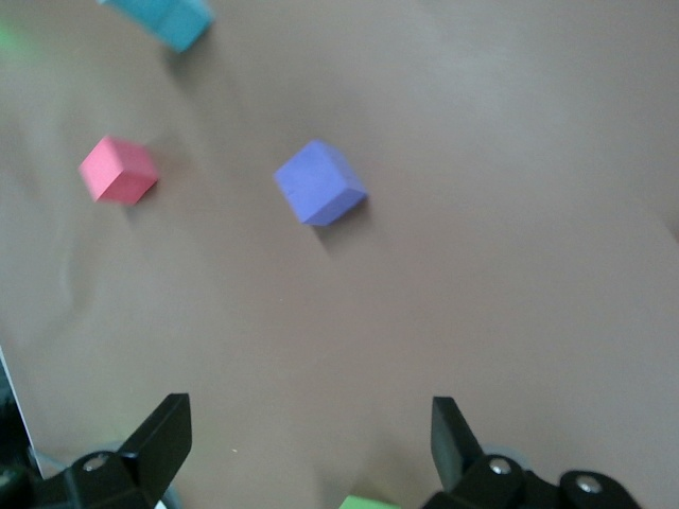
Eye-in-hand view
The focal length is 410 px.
Along the camera's left-right direction, which way would the blue block at x=321, y=188 have to move to get closer to the cube at x=177, y=21: right or left?

left

In pixel coordinates, is x of the cube at x=177, y=21 minus x of the blue block at x=321, y=188 negative or positive?

negative

